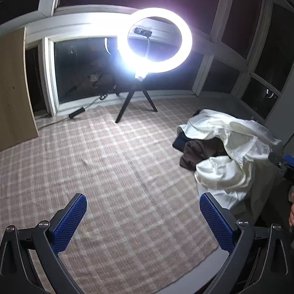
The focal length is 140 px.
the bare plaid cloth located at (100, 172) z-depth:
14.0 inches
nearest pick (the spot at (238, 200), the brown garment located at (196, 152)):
The spot at (238, 200)
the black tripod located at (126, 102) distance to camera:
19.5 inches
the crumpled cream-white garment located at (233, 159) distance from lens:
13.2 inches
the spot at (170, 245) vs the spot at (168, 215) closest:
The spot at (170, 245)
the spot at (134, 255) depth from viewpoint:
9.0 inches
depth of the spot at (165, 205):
12.8 inches
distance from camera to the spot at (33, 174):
11.6 inches
